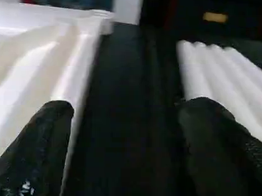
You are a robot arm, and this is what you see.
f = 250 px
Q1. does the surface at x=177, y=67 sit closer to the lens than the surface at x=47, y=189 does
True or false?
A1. false

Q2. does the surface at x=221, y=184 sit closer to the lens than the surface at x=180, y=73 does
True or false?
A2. true

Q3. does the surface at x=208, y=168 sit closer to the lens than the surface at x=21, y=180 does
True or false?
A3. false

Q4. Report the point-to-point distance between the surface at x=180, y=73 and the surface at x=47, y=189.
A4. 0.287m

